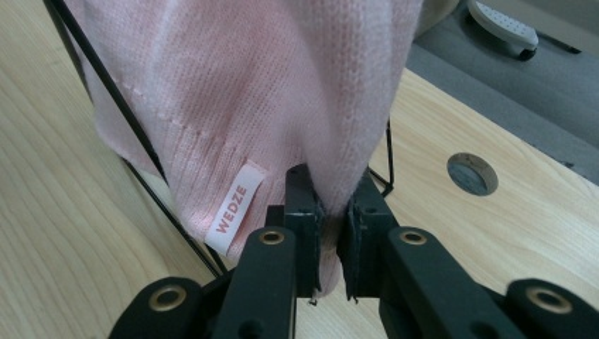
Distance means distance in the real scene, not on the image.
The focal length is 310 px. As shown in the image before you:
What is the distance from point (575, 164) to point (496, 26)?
0.723 metres

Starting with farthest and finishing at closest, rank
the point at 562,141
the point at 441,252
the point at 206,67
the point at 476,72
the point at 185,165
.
the point at 476,72, the point at 562,141, the point at 185,165, the point at 206,67, the point at 441,252

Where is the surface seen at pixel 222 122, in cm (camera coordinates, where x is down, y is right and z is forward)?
(-1.8, -2.9, 11.7)

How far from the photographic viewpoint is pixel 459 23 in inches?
61.76

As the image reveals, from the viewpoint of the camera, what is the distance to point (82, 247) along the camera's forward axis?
0.218m

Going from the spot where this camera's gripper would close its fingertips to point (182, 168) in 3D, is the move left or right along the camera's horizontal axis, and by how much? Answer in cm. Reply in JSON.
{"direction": "left", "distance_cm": 5.7}

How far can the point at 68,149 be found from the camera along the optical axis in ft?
0.858

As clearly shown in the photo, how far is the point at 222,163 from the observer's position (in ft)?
0.409

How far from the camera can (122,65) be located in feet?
0.413

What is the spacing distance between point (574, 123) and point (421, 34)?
2.425 ft

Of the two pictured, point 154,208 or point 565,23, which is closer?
point 154,208

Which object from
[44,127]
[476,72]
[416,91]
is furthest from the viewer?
[476,72]

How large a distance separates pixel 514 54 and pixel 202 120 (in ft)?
5.909

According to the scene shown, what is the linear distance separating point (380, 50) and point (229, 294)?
5.8 cm

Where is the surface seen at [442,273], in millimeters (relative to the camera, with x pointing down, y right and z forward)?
(20, 28, 58)

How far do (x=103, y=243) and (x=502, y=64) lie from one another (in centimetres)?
169.3

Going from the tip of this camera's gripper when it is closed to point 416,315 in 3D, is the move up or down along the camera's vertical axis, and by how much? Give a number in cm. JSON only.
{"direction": "down", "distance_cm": 1.8}

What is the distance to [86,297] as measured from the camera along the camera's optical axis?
0.201 metres

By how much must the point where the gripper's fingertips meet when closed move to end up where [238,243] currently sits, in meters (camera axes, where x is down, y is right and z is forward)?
(0.023, -0.035, 0.020)

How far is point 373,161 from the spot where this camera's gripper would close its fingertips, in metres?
0.185

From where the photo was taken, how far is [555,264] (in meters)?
0.249

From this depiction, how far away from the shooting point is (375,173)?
27.7cm

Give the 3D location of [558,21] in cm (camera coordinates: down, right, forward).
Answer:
(-46.5, 81.5, 95.4)

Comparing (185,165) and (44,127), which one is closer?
(185,165)

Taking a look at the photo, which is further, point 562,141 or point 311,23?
point 562,141

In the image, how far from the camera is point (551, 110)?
1.253m

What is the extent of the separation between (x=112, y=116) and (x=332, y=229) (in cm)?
14.1
